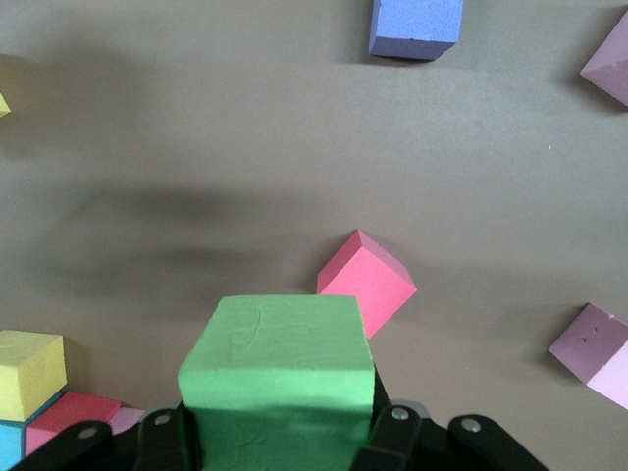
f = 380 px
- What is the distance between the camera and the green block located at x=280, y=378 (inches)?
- 4.4 in
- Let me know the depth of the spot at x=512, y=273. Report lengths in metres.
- 0.362 m
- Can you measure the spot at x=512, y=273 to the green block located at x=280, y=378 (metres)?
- 0.320 m
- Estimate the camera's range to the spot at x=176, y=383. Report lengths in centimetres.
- 40.8 cm
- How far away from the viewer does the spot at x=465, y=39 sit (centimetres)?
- 31.7 cm
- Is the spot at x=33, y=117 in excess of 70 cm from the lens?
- No
